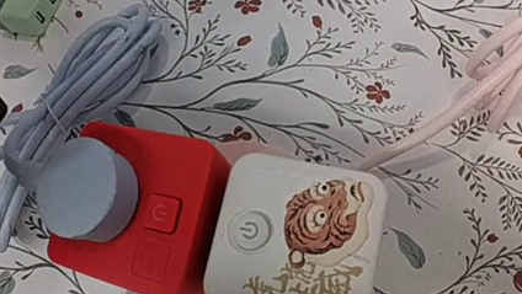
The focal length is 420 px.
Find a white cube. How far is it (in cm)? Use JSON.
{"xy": [296, 240], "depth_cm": 13.5}
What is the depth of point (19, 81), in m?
0.27
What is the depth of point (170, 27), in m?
0.27
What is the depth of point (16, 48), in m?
0.28
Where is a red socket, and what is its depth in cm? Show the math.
Position in the image: (168, 223)
Opposite edges: (122, 287), (154, 132)
Size in the image = √((154 − 122)² + (287 − 132)²) = 158 px
Real size ≈ 5.7 cm
Distance = focal length × real size / size in the image = 420 × 5.7 / 158 = 15.2 cm
